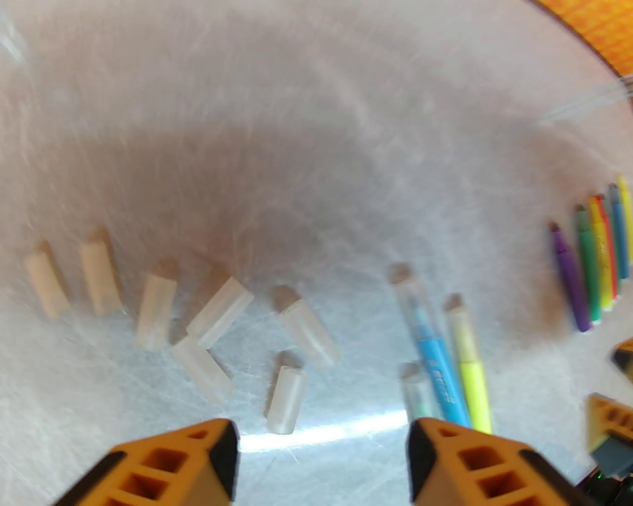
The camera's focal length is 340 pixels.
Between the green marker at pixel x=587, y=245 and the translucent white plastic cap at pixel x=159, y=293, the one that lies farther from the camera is the green marker.
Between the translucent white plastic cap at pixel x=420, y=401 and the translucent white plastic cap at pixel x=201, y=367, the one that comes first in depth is the translucent white plastic cap at pixel x=201, y=367.
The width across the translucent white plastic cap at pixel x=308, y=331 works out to 1.7 cm.
